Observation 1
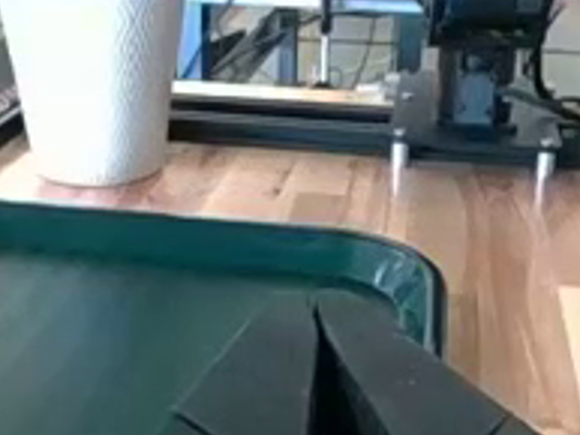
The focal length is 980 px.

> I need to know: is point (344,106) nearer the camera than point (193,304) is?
no
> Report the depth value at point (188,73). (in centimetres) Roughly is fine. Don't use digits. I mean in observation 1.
one hundred ninety-four centimetres
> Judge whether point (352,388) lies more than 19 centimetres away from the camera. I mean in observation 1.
no
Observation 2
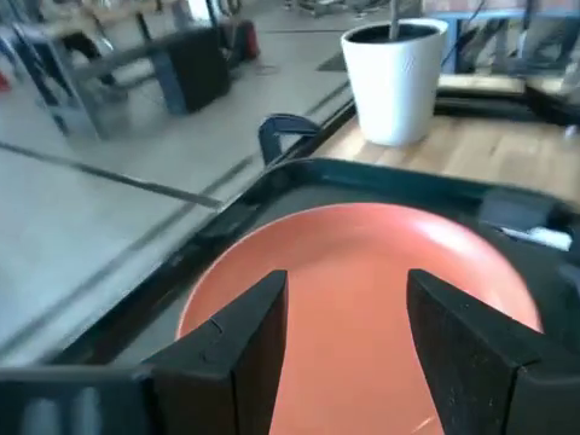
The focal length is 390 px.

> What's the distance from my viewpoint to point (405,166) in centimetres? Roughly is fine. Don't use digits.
forty-nine centimetres
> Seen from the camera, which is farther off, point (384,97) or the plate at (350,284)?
point (384,97)
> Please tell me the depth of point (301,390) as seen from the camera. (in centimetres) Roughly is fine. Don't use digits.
twenty-seven centimetres
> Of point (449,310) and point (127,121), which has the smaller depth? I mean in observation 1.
point (449,310)
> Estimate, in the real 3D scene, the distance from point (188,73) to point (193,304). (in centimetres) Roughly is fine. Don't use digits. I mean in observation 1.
one hundred forty-six centimetres
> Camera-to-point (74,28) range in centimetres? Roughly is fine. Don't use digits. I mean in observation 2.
three hundred seven centimetres
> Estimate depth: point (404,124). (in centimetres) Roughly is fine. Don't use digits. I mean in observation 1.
seventy-six centimetres
